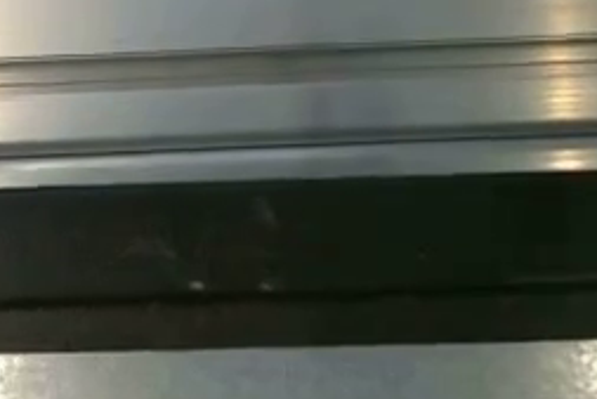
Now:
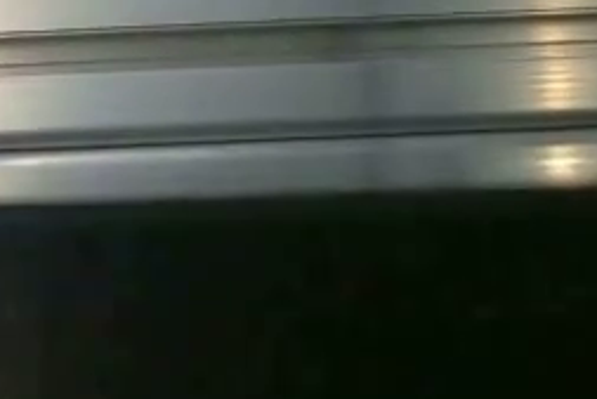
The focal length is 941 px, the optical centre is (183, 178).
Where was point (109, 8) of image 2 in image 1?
[233, 25]
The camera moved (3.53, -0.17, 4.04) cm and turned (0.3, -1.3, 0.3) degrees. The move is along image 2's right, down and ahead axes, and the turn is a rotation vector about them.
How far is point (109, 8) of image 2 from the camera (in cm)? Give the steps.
Match in image 1: (233, 25)
Lens distortion: small
Corrected for the turn = (233, 25) rotated by (-0.3, 1.3, -0.3) degrees = (254, 30)
Disparity in x = 254 − 109 = 145 px
Pixels from centre = 254 − 183 = 71 px
Depth = (focal length × move right − pixels from centre × move ahead) ÷ disparity = (941 × 3.53 − 71 × 4.04) ÷ 145 = (3321.73 − 286.84) ÷ 145 = 3034.89 ÷ 145 = 20.9 cm
